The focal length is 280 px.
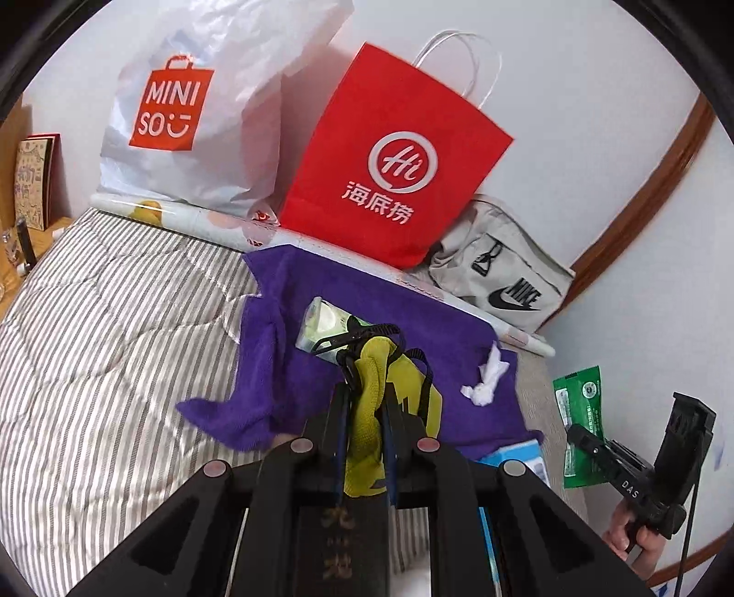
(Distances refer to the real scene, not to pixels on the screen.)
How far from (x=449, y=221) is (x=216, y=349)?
0.339 meters

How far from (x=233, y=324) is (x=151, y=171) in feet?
0.657

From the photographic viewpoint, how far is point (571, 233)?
52.7 cm

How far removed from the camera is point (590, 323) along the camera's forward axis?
56.5cm

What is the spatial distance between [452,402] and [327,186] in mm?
309

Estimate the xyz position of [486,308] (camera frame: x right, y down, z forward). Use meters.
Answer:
(0.215, -0.018, 0.456)

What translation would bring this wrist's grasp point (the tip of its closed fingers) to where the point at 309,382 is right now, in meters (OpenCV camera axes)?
(-0.047, 0.022, 0.114)

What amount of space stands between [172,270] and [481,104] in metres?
0.487

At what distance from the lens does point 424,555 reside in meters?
0.186

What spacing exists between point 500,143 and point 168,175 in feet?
1.304

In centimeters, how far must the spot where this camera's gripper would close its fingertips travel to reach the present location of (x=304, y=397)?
11.9

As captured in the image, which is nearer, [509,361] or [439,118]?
[439,118]

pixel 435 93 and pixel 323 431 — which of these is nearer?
pixel 323 431

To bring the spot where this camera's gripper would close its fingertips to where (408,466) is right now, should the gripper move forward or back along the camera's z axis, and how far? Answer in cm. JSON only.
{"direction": "back", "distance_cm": 6.0}

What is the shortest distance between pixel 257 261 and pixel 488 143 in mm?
316

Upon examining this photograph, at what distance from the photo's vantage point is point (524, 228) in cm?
39.7

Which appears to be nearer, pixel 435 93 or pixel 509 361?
pixel 435 93

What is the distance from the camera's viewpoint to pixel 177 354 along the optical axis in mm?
201

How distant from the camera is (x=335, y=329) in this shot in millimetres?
262

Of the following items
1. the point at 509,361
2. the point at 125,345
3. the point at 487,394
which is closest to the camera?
the point at 125,345

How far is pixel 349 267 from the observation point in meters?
0.325

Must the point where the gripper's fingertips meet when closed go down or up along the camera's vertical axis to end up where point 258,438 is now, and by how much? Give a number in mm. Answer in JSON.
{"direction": "down", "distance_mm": 45}

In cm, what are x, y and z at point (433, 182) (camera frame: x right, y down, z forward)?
(9.2, -17.6, 32.7)

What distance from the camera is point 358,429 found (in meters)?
0.102

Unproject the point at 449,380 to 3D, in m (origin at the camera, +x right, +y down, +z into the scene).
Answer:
(0.111, 0.079, 0.340)

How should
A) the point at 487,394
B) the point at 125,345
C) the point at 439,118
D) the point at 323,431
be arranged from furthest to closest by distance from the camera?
the point at 487,394 > the point at 439,118 > the point at 125,345 > the point at 323,431

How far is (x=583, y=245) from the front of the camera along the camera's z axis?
55.9cm
